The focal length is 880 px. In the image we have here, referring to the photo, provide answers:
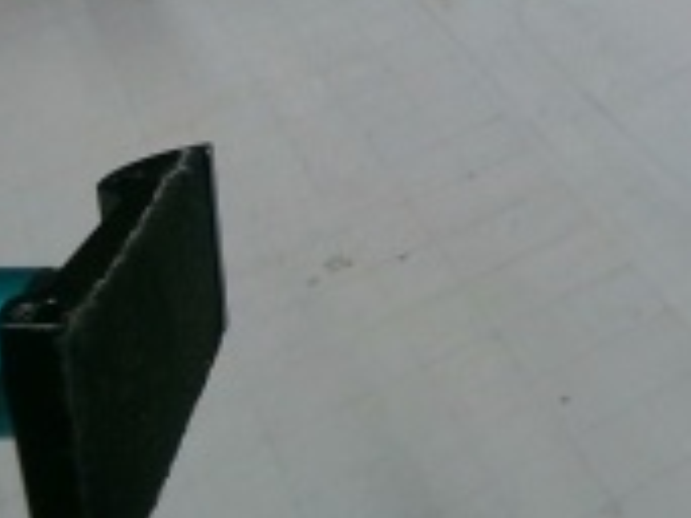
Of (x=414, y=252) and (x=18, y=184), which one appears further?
(x=18, y=184)

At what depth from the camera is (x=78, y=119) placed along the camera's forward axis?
34.8cm

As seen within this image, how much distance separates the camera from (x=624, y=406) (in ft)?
0.779

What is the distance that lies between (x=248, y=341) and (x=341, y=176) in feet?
0.230

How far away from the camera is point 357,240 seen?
288 mm

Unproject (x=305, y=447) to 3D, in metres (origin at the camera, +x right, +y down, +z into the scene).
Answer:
(-0.010, 0.051, 0.247)

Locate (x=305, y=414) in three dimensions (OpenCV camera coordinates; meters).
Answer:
(-0.010, 0.043, 0.253)

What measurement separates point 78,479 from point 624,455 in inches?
7.31

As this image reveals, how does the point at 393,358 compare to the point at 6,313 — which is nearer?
the point at 6,313

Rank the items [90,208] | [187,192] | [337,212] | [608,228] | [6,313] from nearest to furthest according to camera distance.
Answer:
1. [6,313]
2. [187,192]
3. [608,228]
4. [337,212]
5. [90,208]

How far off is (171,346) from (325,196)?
216 millimetres

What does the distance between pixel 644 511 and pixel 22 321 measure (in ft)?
0.618

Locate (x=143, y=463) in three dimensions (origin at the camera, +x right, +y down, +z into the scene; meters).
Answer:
(-0.018, 0.018, 0.083)

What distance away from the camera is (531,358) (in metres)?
0.251

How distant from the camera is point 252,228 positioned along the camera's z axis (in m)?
0.299

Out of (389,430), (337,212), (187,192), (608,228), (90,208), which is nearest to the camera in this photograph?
(187,192)

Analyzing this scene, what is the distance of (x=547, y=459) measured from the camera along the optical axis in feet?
0.764

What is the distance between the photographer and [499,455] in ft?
0.773

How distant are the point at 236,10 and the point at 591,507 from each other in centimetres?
25.5

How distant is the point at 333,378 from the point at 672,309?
10.1 centimetres

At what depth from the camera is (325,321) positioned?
0.889 ft

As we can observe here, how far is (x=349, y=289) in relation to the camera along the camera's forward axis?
27.7cm

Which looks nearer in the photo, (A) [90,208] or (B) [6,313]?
(B) [6,313]
